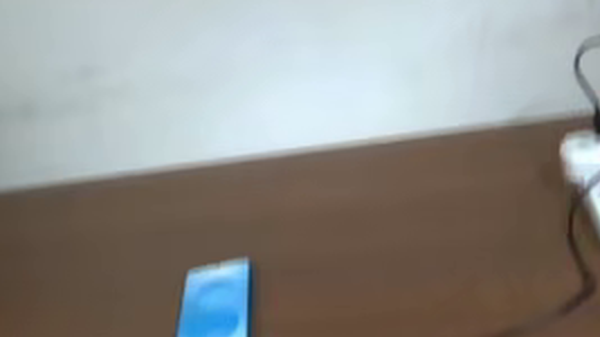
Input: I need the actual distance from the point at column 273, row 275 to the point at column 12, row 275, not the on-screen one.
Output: approximately 347 millimeters
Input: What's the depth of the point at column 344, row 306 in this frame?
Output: approximately 734 millimeters
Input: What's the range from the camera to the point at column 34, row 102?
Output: approximately 1058 millimeters
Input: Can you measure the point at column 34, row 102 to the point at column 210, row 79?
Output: approximately 271 millimeters
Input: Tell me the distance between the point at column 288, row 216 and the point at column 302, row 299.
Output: approximately 163 millimeters
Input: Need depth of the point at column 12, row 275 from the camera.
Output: approximately 913 millimeters
